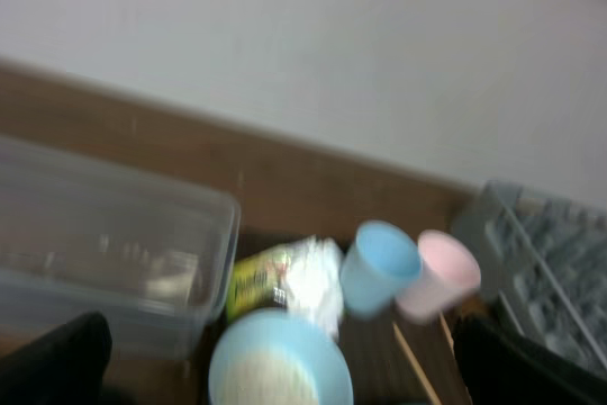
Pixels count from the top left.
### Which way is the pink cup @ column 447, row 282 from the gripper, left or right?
right

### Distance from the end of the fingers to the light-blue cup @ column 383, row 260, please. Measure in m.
0.339 m

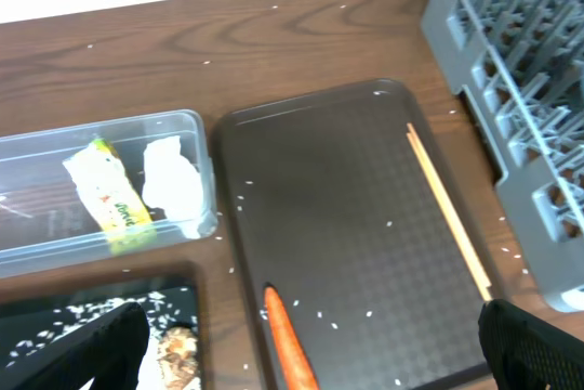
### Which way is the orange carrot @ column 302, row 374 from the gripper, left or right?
left

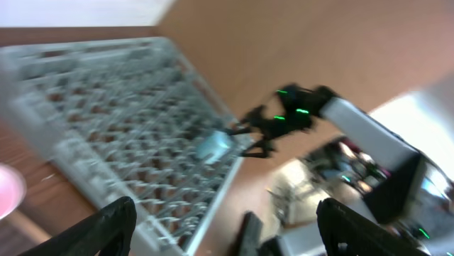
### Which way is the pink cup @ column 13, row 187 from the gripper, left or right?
left

